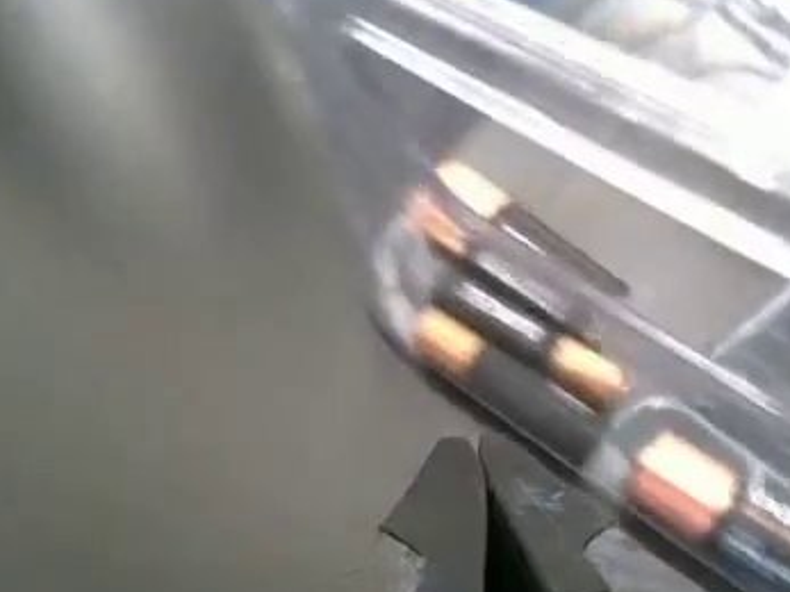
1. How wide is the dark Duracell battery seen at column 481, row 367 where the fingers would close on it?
0.012 metres
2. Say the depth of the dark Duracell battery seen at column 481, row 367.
0.159 metres
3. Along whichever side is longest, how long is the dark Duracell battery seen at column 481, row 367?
0.048 metres
